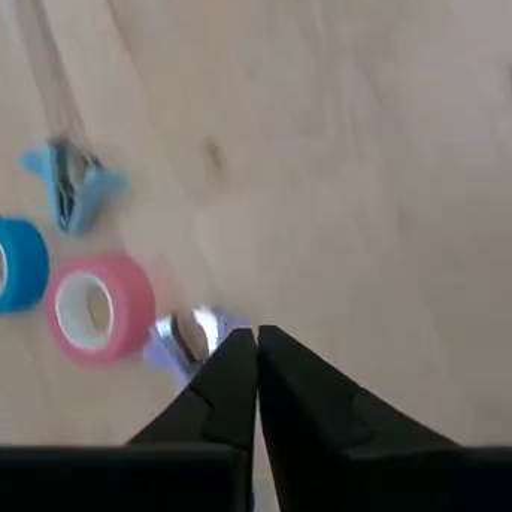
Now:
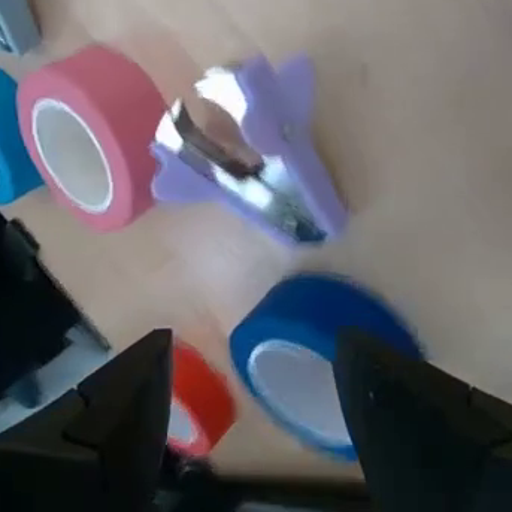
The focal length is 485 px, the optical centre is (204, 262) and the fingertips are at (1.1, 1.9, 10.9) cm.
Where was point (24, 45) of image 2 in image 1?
[77, 232]
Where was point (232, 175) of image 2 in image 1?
[188, 360]
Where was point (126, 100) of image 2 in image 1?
[138, 296]
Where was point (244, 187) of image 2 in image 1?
[194, 370]
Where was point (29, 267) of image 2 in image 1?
out of view
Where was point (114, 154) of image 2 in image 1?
[121, 322]
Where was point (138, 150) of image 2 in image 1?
[134, 325]
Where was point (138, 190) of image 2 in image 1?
[123, 347]
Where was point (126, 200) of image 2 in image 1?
[113, 351]
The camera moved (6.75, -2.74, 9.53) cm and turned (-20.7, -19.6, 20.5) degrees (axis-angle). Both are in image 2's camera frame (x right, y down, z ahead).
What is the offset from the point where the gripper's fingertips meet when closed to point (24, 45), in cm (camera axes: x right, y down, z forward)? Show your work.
In image 1: (77, 232)
Lens distortion: small
With the camera's turn undone = (77, 232) rotated by (20.7, 19.6, -20.5) degrees = (206, 71)
Shift in x = 206 - 24 = 182 px
Pixels from centre = 206 - 204 = 2 px
Depth = (focal length * move right - pixels from centre * move ahead) / shift = (485 * 6.75 - 2 * 9.53) / 182 = (3273.75 - 19.06) / 182 = 3254.69 / 182 = 17.9 cm
Right of the camera = (x - centre x) * depth / focal length = (24 - 204) * 17.9 / 485 = -6.6 cm
Down from the camera = (y - centre y) * depth / focal length = (45 - 262) * 17.9 / 485 = -8.0 cm
Offset = (right, down, depth) - fingertips = (-6.6, -8.0, 17.9) - (1.1, 1.9, 10.9) = (-7.7, -9.9, 7.0) cm
Between the fingers? no
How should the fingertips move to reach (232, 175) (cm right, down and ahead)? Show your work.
In image 1: (188, 360)
Lens distortion: small
With the camera's turn undone = (188, 360) rotated by (20.7, 19.6, -20.5) degrees = (362, 153)
Shift in x = 362 - 232 = 130 px
Pixels from centre = 362 - 204 = 158 px
Depth = (focal length * move right - pixels from centre * move ahead) / shift = (485 * 6.75 - 158 * 9.53) / 130 = (3273.75 - 1505.74) / 130 = 1768.01 / 130 = 13.6 cm
Right of the camera = (x - centre x) * depth / focal length = (232 - 204) * 13.6 / 485 = 0.8 cm
Down from the camera = (y - centre y) * depth / focal length = (175 - 262) * 13.6 / 485 = -2.4 cm
Offset = (right, down, depth) - fingertips = (0.8, -2.4, 13.6) - (1.1, 1.9, 10.9) = (-0.3, -4.3, 2.7) cm
Between the fingers? no
